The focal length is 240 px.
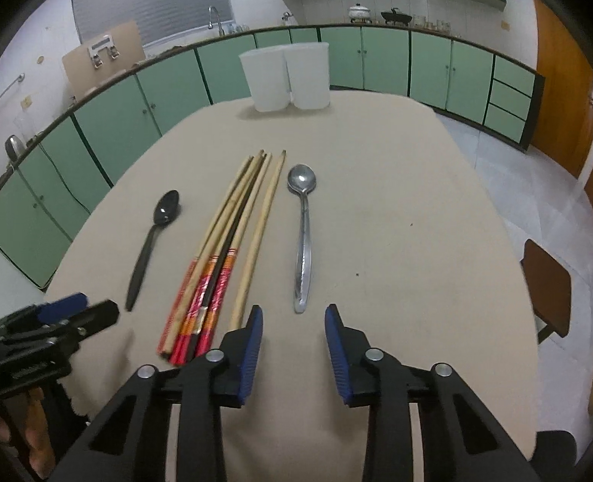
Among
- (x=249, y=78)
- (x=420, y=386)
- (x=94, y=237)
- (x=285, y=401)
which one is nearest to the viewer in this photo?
(x=420, y=386)

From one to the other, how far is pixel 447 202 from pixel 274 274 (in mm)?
178

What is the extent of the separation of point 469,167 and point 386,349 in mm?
254

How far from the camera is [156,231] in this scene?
22.0 centimetres

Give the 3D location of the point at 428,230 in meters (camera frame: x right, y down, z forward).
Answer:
(0.111, -0.010, 0.175)

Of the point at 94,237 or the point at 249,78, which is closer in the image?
the point at 94,237

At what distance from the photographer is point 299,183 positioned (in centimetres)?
22.2

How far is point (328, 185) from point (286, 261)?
94 mm

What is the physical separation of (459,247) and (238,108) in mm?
483

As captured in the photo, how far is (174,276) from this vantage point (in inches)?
7.02

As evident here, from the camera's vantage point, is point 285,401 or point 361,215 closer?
point 285,401

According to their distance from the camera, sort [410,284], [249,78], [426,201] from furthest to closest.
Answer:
[249,78]
[426,201]
[410,284]

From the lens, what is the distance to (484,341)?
0.357 feet

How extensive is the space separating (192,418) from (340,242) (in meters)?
0.154

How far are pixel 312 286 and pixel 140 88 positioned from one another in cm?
153.1

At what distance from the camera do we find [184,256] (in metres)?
0.191

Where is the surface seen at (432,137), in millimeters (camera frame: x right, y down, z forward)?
(200, -155, 280)

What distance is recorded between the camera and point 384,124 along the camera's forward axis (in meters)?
0.308

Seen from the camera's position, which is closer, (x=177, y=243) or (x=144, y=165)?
(x=177, y=243)

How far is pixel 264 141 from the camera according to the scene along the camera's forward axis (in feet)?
1.006

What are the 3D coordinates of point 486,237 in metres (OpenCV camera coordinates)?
(0.172, -0.005, 0.161)

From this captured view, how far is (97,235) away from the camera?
0.241 m

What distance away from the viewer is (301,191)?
0.218 m
